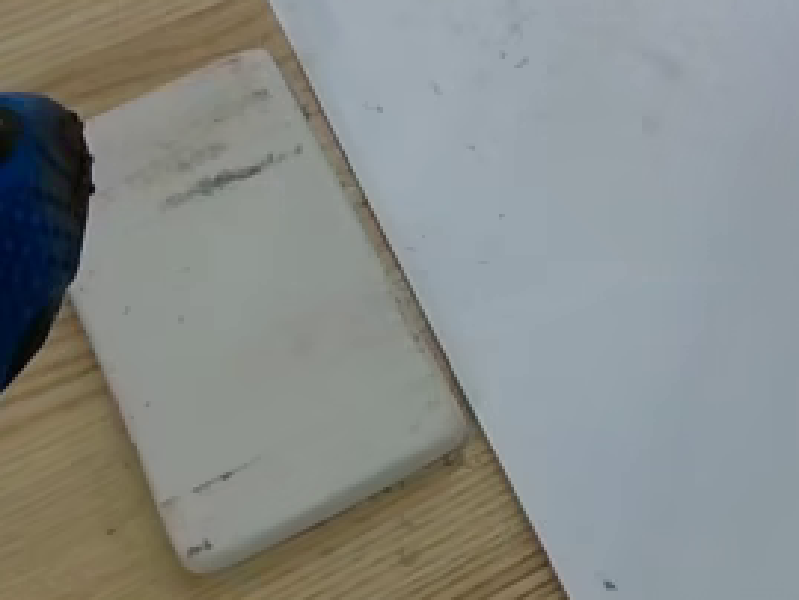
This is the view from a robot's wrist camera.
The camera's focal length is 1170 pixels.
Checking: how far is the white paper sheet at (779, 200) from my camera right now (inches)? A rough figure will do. Around 11 in
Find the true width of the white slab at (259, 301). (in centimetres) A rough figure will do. Around 6 cm
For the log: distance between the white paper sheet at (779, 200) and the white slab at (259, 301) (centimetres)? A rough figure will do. Around 12 cm
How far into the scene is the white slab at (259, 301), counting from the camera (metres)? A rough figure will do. Around 0.25 m
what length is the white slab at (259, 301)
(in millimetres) Around 104 mm
